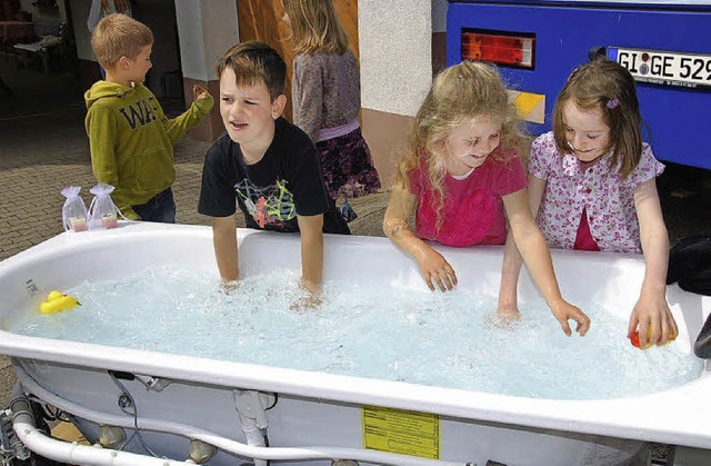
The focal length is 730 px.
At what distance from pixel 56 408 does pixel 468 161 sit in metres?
1.55

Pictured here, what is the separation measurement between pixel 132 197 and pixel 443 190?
1432mm

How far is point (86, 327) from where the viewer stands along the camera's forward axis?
2.66m

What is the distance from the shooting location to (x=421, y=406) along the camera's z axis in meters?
1.66

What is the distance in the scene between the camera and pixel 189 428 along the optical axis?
2.05m

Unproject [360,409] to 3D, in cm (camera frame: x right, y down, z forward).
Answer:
(1, 46, 189)

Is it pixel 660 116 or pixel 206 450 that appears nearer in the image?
pixel 206 450

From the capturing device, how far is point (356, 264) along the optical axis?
2.77 meters

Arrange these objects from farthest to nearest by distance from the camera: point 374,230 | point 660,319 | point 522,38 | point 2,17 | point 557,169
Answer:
point 2,17, point 374,230, point 522,38, point 557,169, point 660,319

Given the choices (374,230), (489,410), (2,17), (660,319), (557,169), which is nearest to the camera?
(489,410)

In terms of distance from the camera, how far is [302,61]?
344 centimetres

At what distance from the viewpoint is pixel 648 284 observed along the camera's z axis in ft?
7.00

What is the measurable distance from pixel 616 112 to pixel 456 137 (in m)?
0.48

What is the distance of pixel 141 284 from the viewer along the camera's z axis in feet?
9.59

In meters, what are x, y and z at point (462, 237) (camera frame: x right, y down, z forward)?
(0.38, 0.02, 2.62)

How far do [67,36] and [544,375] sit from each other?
39.9 feet

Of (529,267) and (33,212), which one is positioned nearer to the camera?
(529,267)

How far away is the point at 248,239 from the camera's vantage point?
2863 mm

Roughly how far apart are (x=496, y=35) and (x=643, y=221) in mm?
1421

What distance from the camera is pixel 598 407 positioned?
1.59 metres

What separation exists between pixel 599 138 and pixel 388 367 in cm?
97

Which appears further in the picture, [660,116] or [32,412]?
[660,116]

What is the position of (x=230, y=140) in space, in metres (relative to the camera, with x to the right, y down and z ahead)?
(-0.45, -0.33, 2.64)
